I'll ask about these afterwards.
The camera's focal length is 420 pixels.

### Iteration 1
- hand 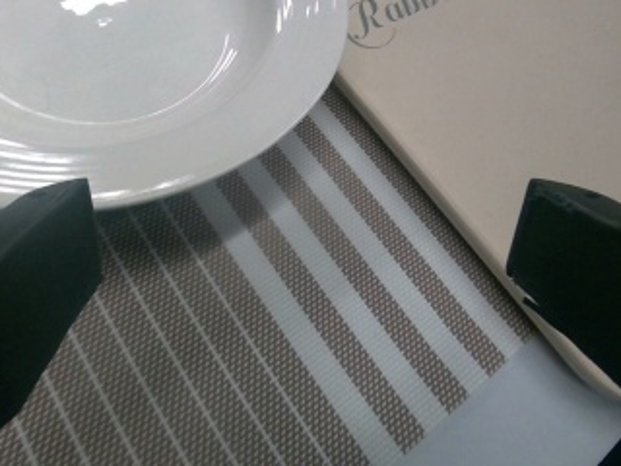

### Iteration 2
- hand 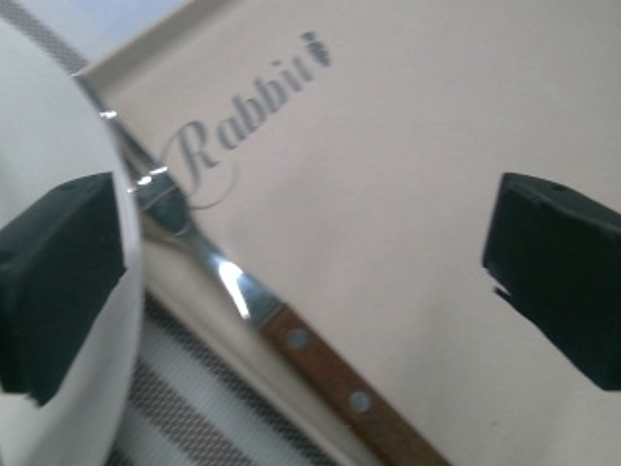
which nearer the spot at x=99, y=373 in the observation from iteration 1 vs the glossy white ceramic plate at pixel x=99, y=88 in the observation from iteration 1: The spot at x=99, y=373 in the observation from iteration 1.
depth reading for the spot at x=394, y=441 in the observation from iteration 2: 0.13 meters.
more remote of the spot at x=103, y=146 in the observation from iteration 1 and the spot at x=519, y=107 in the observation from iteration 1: The spot at x=519, y=107 in the observation from iteration 1.
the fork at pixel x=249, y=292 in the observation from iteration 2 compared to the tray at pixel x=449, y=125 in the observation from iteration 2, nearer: The fork.
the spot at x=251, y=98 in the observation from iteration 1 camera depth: 0.16 meters.
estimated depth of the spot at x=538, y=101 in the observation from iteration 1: 0.23 meters.
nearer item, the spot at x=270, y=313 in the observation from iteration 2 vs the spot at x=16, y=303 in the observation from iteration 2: The spot at x=16, y=303 in the observation from iteration 2.
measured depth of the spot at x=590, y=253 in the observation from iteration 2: 0.07 meters.
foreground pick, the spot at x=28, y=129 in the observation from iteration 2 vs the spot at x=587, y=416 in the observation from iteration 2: The spot at x=28, y=129 in the observation from iteration 2.
